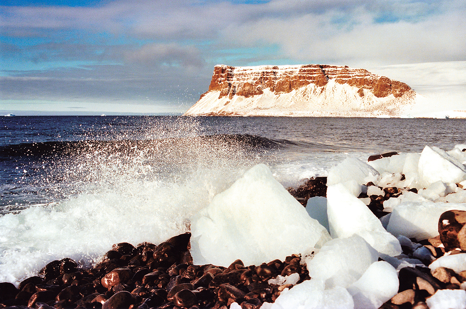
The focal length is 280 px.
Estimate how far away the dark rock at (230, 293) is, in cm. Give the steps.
Edges: (220, 284), (243, 297)
Physical size ≈ 23.6 cm
Size in the image = √((243 − 220)² + (297 − 284)²) = 26 px
Distance from the camera = focal length × physical size / size in the image = 280 × 23.6 / 26 = 254.2 cm
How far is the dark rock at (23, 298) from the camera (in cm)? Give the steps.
Edges: (25, 291), (20, 305)
Physical size ≈ 16.2 cm
Size in the image = √((25 − 20)² + (305 − 291)²) = 15 px
Distance from the camera = focal length × physical size / size in the image = 280 × 16.2 / 15 = 302.4 cm
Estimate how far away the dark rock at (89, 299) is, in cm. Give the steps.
Edges: (76, 304), (100, 293)
Physical size ≈ 26.0 cm
Size in the image = √((100 − 76)² + (304 − 293)²) = 26 px
Distance from the camera = focal length × physical size / size in the image = 280 × 26.0 / 26 = 280.0 cm
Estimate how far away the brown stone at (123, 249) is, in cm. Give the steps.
Edges: (111, 248), (136, 249)
Physical size ≈ 35.8 cm
Size in the image = √((136 − 111)² + (249 − 248)²) = 25 px
Distance from the camera = focal length × physical size / size in the image = 280 × 35.8 / 25 = 401.0 cm
